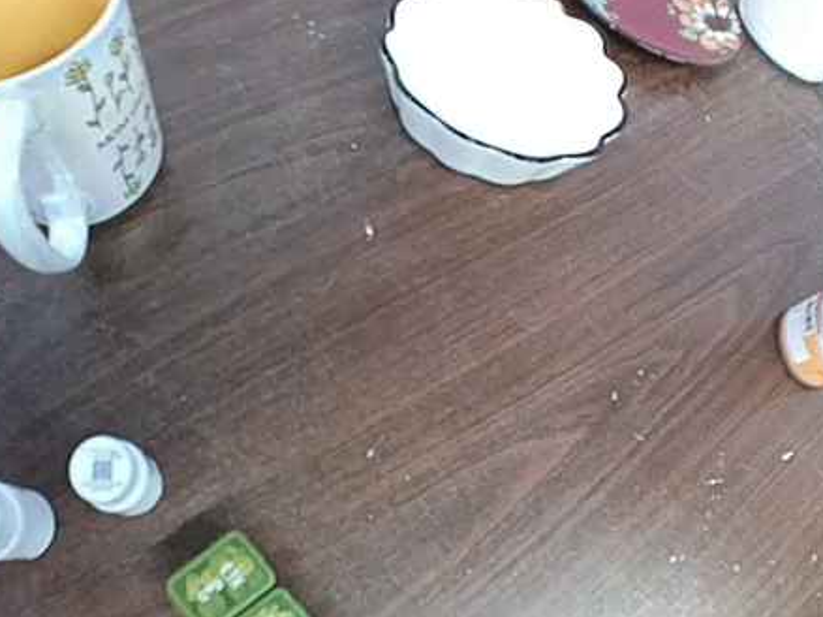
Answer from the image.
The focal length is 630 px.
Test: the green pill box located at [217, 585] width greater than 5 cm?
Answer: No.
How far would I have to move to get from the green pill box located at [217, 585] to the white mug located at [29, 55] in a straight line? Tell me briefly.
Answer: Approximately 25.7 cm.
Estimate the distance from the camera to the green pill box located at [217, 585]. Tell me briefly.
Answer: Close to 24.5 cm.
